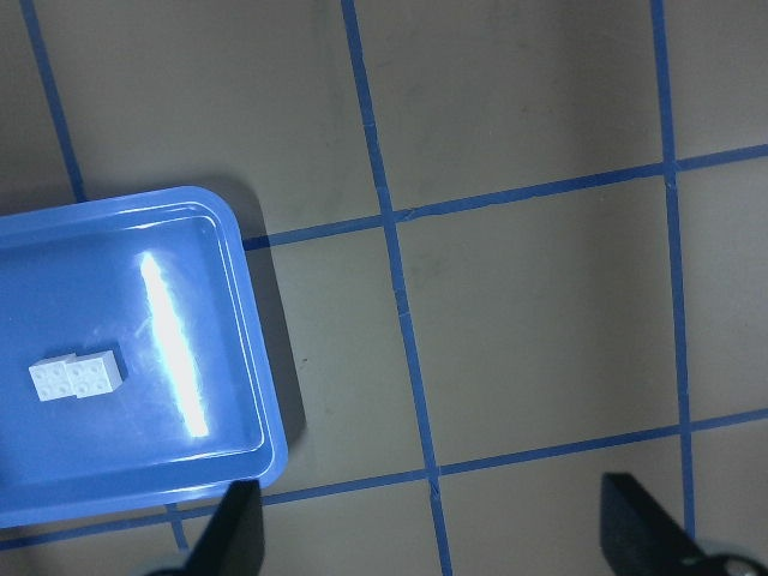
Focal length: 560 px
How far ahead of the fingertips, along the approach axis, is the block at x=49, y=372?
It's 305 millimeters.
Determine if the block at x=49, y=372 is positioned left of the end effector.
yes
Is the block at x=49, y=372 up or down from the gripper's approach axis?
It's down.
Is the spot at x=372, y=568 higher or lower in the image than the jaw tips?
In the image, the spot at x=372, y=568 appears lower than the jaw tips.
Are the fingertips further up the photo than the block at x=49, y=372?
No.
